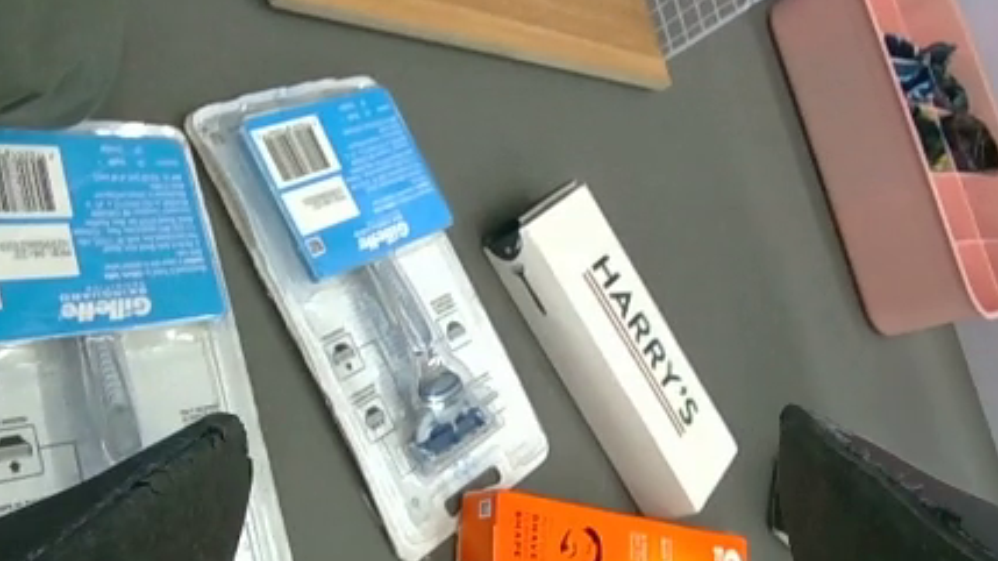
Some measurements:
Moving the white label @ 3,252 away from the photo's centre by pushing: which side is the pusher on, right or left? right
To slide the white label @ 3,252 toward the centre of the photo, which side of it should I push, left or right? left
